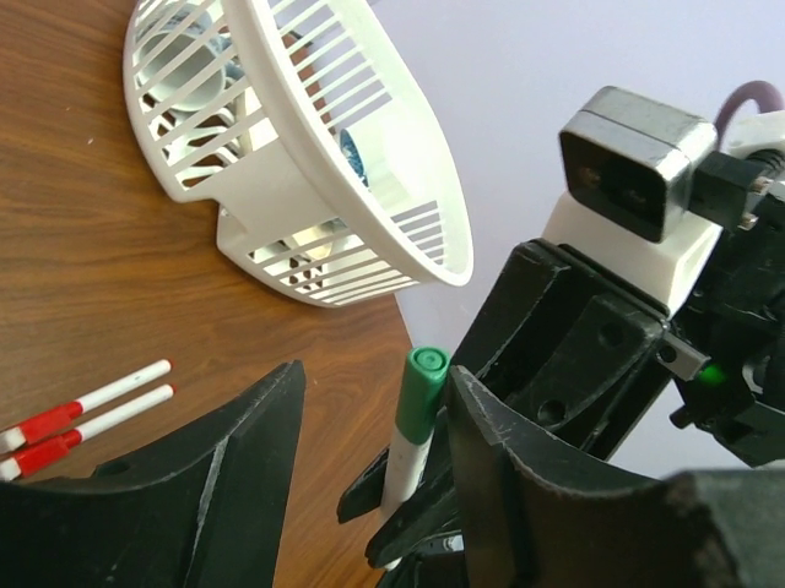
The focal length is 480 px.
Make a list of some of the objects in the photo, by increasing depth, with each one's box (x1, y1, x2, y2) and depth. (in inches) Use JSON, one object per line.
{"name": "red and white marker", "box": [0, 385, 175, 481], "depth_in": 9.1}
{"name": "red and white marker", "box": [0, 359, 172, 453], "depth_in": 9.5}
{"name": "white plastic basket", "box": [124, 0, 473, 306], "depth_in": 12.9}
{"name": "white cup", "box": [137, 5, 243, 111], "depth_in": 15.0}

